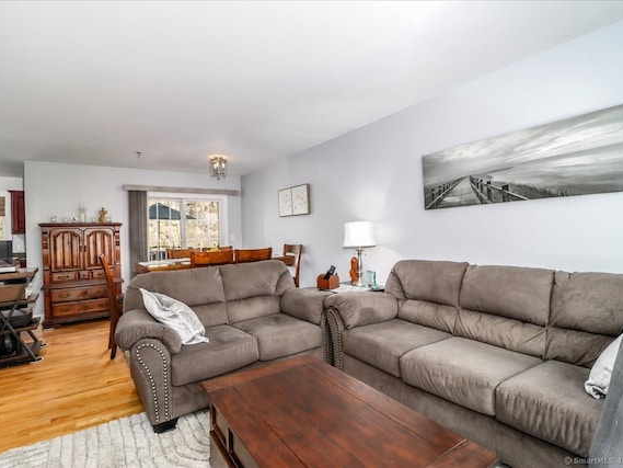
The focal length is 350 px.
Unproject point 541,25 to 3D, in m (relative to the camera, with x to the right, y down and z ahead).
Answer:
(1.40, -1.27, 2.10)

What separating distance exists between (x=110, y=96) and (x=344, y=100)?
204 cm

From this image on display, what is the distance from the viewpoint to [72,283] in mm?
5044

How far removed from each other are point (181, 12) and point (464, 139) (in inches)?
91.8

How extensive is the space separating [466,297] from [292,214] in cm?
321

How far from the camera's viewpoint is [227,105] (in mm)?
3239

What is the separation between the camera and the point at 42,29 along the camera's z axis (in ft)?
6.51

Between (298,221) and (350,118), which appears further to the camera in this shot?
(298,221)

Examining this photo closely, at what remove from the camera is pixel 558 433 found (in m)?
1.46

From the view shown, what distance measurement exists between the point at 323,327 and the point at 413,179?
1.69 metres

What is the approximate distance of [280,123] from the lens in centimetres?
381

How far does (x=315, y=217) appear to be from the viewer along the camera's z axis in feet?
16.0

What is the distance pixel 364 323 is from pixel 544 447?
143 cm

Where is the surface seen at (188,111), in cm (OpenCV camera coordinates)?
(-118, -118, 333)

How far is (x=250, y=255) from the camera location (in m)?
4.00

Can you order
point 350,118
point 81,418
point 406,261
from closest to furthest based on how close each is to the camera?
point 81,418 → point 406,261 → point 350,118

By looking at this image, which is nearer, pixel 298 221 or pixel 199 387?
pixel 199 387

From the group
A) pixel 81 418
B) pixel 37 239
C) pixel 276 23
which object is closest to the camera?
pixel 276 23

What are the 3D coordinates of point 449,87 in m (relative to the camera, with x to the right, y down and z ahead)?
(1.19, -1.26, 2.97)

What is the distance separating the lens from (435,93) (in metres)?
3.11

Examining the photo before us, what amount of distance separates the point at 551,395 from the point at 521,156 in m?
1.70

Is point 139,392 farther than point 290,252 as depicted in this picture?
No

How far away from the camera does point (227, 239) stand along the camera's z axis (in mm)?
6905
